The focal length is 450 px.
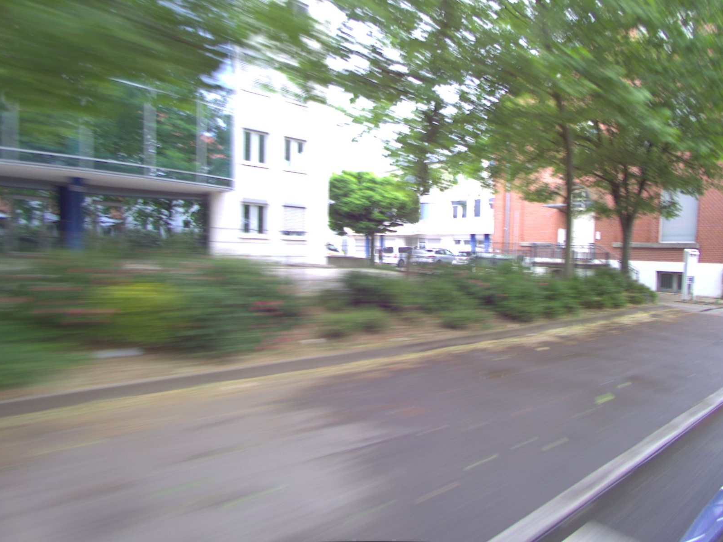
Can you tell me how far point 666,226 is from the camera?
19.5 meters

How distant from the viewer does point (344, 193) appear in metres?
25.7

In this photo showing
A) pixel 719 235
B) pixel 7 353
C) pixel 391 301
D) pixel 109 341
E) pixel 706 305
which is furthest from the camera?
pixel 719 235

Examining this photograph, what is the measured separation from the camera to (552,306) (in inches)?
378

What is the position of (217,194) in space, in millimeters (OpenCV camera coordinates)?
(-6349, -3269, 20026)

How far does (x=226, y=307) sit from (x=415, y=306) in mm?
3877

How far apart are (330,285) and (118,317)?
375 cm

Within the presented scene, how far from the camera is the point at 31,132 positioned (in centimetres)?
749

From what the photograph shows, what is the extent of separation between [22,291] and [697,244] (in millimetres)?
22364

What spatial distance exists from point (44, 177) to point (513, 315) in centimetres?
1773

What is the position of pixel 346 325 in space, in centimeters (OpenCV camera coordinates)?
(-21, 74, 628)

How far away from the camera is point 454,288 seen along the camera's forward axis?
27.1 ft

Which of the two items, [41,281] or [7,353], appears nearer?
[7,353]

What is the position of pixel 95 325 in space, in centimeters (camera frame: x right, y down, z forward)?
(-281, 55, 485)

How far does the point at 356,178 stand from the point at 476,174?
40.3 feet

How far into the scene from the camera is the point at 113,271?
5.48m

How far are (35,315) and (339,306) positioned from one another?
430 centimetres

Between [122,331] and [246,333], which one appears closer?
[122,331]

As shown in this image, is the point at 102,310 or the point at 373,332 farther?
the point at 373,332

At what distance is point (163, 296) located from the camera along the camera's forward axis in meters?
4.85

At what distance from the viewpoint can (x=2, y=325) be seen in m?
4.38

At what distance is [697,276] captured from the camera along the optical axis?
17.1 m

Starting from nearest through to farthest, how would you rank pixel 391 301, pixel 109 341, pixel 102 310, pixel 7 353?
pixel 7 353 → pixel 102 310 → pixel 109 341 → pixel 391 301
